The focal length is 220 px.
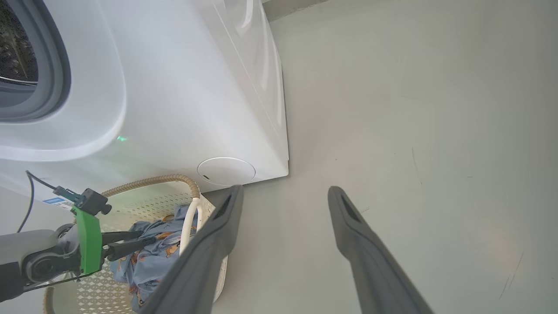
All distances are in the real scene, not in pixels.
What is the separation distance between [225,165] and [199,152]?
0.054 metres

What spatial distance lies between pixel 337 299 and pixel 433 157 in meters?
0.278

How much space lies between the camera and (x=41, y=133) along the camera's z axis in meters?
0.309

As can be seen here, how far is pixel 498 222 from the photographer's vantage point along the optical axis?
0.937ft

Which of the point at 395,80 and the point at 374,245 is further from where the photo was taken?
the point at 395,80

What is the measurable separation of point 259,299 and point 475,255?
12.40 inches

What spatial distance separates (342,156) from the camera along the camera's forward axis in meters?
0.420

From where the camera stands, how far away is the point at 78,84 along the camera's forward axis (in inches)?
9.77

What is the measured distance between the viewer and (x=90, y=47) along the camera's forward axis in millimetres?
210

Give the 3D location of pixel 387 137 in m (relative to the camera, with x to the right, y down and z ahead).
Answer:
(0.211, -0.037, 0.410)

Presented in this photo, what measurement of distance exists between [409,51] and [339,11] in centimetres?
33.6

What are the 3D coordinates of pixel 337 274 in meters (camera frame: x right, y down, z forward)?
(0.089, 0.176, 0.320)

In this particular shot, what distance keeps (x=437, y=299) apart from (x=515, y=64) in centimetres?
47.3

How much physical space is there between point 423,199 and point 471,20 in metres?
0.500

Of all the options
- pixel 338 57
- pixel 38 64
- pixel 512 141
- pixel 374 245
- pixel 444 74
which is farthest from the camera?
pixel 338 57

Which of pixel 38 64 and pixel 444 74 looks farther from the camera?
pixel 444 74

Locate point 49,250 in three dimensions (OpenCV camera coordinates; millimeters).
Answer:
(-293, 119, 261)

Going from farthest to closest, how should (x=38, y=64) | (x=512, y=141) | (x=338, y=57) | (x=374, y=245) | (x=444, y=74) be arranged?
1. (x=338, y=57)
2. (x=444, y=74)
3. (x=512, y=141)
4. (x=38, y=64)
5. (x=374, y=245)

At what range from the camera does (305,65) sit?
61.4 centimetres

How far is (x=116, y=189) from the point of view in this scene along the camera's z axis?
401 mm

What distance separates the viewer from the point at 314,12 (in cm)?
76.9

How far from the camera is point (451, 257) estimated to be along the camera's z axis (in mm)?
284

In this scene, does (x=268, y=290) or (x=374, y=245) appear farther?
(x=268, y=290)
